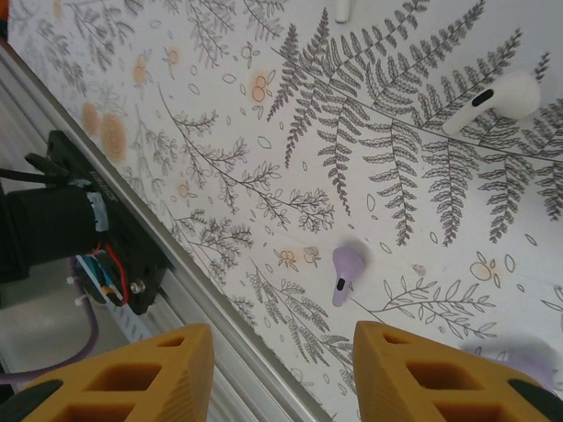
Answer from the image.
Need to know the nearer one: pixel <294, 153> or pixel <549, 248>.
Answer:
Pixel <549, 248>.
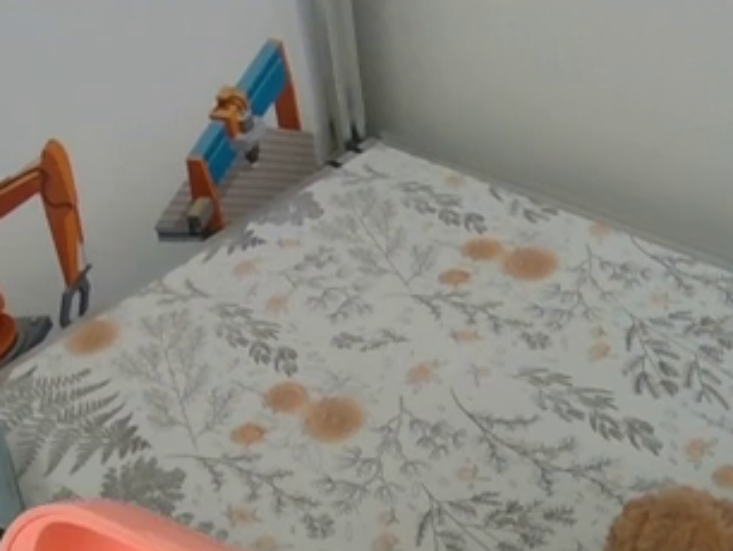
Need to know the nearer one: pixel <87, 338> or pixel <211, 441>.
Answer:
Pixel <211, 441>.
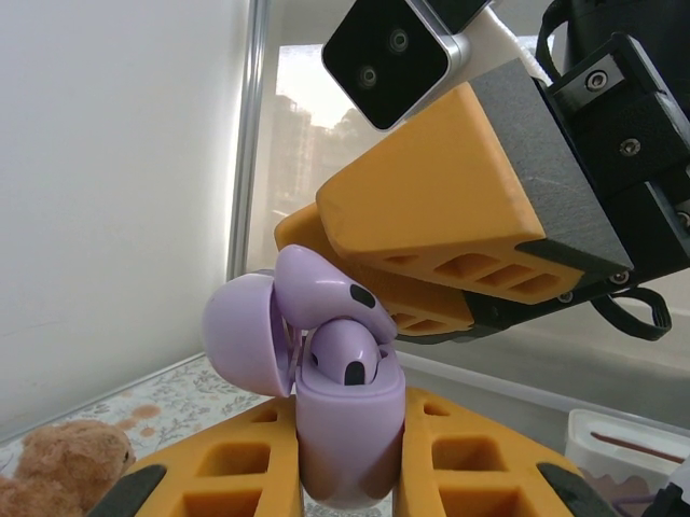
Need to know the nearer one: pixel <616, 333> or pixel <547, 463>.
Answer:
Pixel <547, 463>.
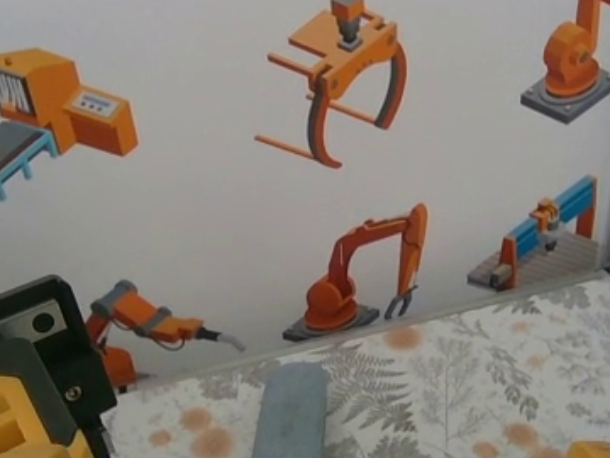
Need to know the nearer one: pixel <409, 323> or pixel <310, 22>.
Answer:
Pixel <310, 22>.
